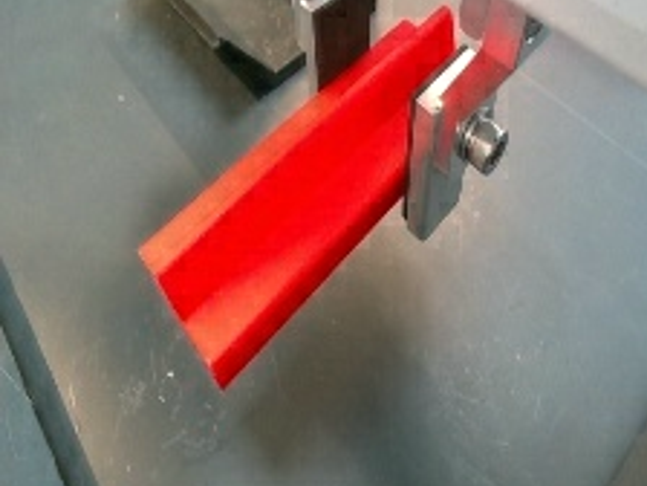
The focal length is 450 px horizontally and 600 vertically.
Given the red board at 246,253 and the small screw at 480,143, the object that is smaller in reality is the small screw.
In image terms, the vertical direction the small screw must move to reach the red board at 246,253 is down.
The horizontal direction the small screw must move in the image to reach the red board at 246,253 is left.
